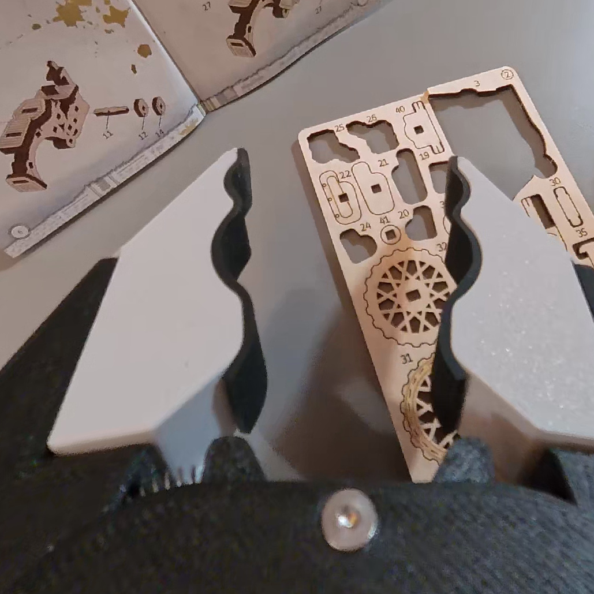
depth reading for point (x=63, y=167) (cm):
17
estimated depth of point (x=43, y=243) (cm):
18
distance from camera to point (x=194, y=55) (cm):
16
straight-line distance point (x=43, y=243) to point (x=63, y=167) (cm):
3
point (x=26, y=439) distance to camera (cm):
7
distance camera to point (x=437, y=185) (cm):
16
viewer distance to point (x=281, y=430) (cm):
16
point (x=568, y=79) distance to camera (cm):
16
